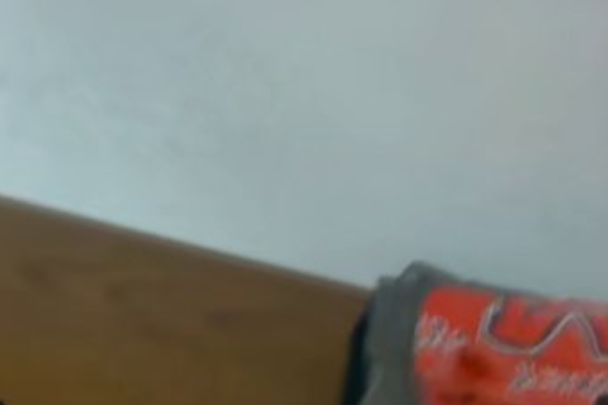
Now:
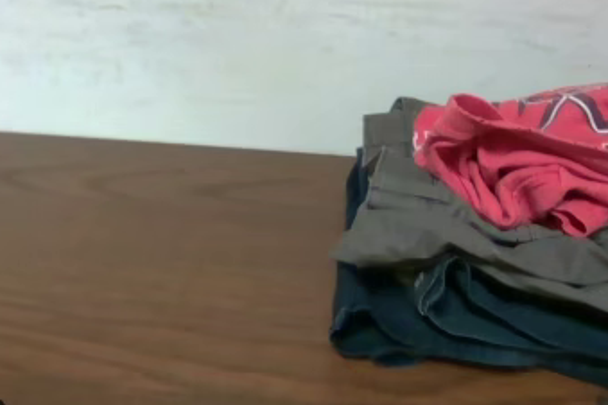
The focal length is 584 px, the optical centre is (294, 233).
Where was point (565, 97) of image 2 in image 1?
[570, 316]
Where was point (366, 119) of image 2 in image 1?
[379, 285]
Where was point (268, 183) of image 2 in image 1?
[277, 315]
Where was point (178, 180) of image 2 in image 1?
[193, 298]
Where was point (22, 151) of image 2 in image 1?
[51, 237]
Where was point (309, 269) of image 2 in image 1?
out of view
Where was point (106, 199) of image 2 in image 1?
[121, 315]
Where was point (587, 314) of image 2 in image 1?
out of view
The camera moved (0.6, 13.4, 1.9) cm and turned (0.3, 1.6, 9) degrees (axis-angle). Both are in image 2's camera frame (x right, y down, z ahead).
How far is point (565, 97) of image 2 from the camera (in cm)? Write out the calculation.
Match in image 1: (570, 316)
Lens distortion: small
Without the rotation = (570, 316) rotated by (-0.3, -1.6, -9) degrees = (560, 276)
Shift in y = 276 - 97 = 179 px
Pixels from centre = 276 - 233 = 43 px
Depth = (focal length * move down - pixels from centre * move ahead) / shift = (584 * 13.4 - 43 * 1.9) / 179 = (7825.6 - 81.7) / 179 = 7743.9 / 179 = 43.3 cm
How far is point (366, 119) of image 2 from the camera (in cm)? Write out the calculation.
Match in image 1: (379, 285)
Lens distortion: small
Without the rotation = (379, 285) rotated by (-0.3, -1.6, -9) degrees = (370, 275)
Shift in y = 275 - 119 = 156 px
Pixels from centre = 275 - 233 = 42 px
Depth = (focal length * move down - pixels from centre * move ahead) / shift = (584 * 13.4 - 42 * 1.9) / 156 = (7825.6 - 79.8) / 156 = 7745.8 / 156 = 49.7 cm
